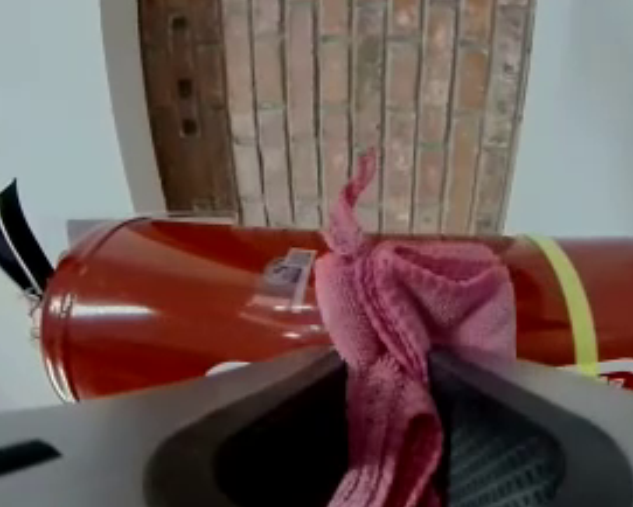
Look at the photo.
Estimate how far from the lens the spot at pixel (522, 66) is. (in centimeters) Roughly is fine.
46 centimeters
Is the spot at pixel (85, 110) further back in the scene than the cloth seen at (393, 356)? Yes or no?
yes
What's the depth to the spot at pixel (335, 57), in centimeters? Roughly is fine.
53 centimeters
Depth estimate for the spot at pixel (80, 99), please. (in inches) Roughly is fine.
21 inches
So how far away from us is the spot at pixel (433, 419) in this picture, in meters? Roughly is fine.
0.10 meters
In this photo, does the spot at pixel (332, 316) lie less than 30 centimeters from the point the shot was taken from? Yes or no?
yes
